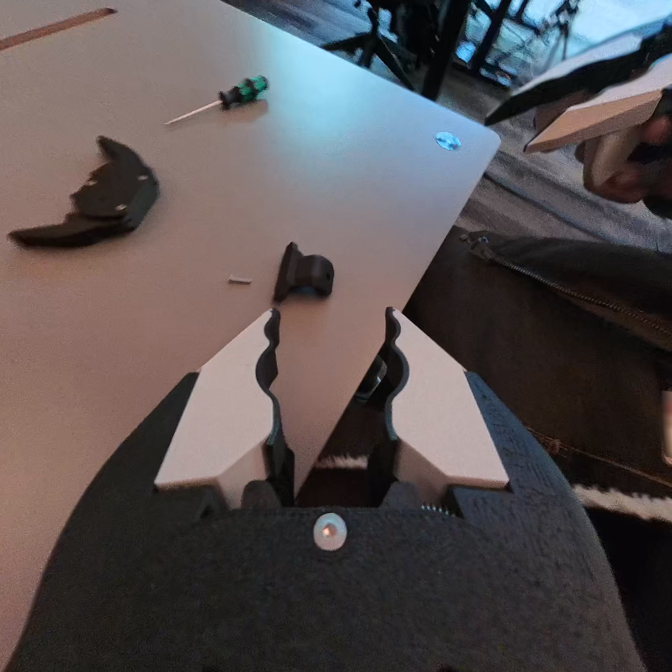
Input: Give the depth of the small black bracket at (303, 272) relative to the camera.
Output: Looks like 24.6 cm.
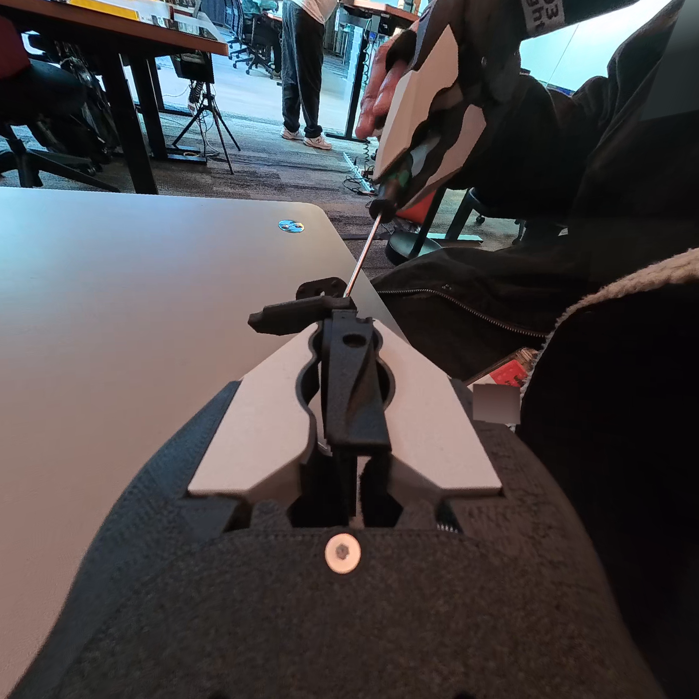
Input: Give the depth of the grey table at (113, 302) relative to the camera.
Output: Looks like 25.3 cm.
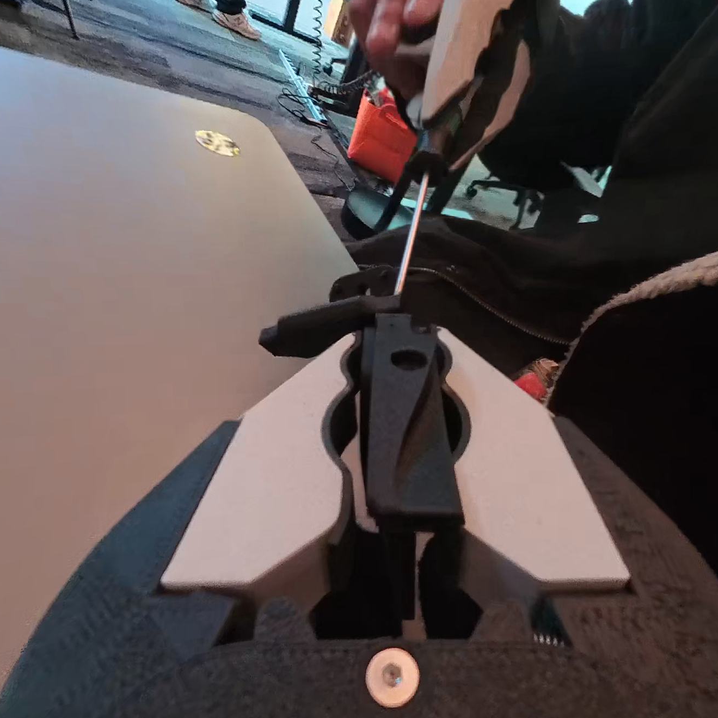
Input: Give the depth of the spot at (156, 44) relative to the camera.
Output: Looks like 228.5 cm.
